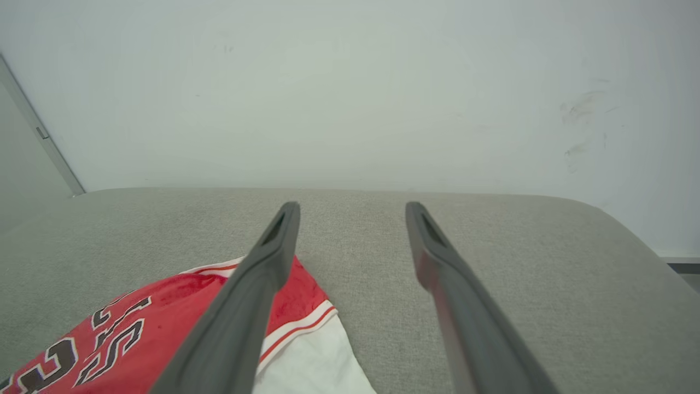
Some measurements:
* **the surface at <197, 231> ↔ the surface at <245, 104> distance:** 343 mm
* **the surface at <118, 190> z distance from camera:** 609 mm
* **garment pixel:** <164, 306>
